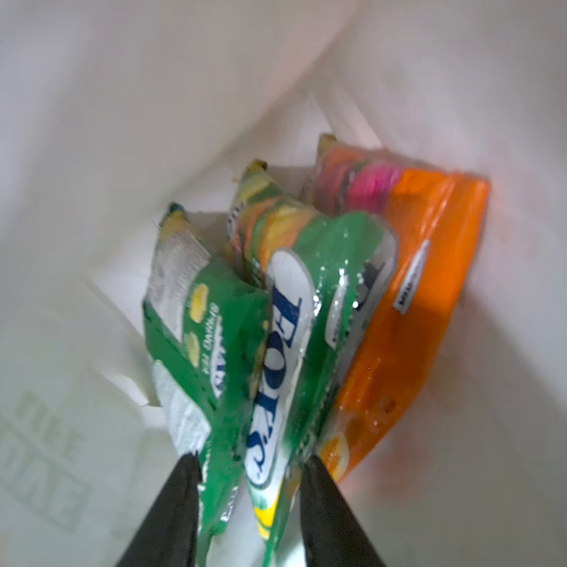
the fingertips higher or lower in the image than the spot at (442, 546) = higher
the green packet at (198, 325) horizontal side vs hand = left
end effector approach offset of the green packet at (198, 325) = 4.0 centimeters
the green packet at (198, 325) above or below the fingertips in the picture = above
